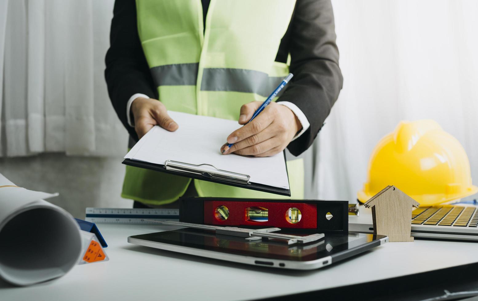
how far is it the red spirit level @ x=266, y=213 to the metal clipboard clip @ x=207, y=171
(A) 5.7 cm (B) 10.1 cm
B
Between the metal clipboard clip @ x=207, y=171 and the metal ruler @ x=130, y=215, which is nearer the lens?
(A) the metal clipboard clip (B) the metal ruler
A
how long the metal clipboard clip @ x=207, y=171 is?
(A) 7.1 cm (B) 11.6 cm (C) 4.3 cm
B
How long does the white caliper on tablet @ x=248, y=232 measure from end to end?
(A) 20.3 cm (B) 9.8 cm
A
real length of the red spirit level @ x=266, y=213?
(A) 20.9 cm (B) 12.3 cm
A
